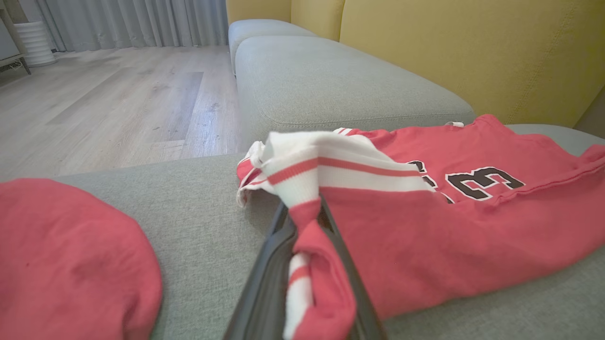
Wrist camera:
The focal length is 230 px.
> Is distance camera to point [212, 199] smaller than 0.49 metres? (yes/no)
Yes.
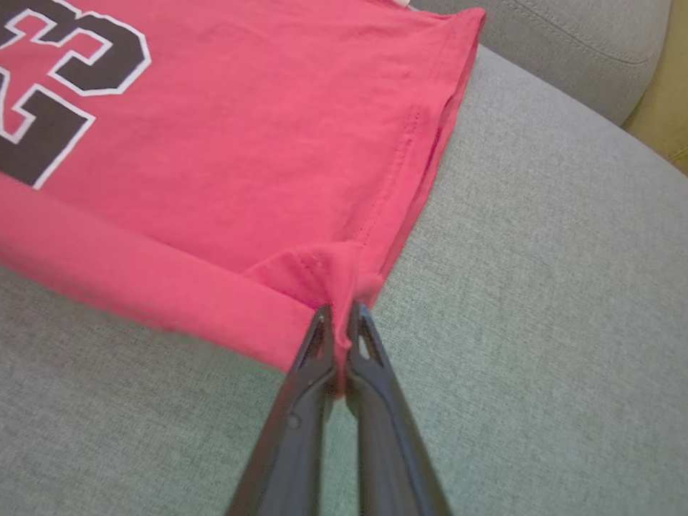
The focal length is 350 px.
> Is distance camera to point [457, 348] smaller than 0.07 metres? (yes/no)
No.
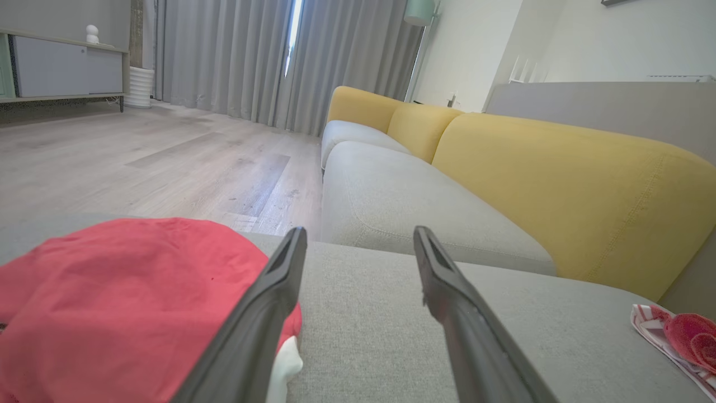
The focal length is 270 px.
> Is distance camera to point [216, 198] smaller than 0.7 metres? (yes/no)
No.
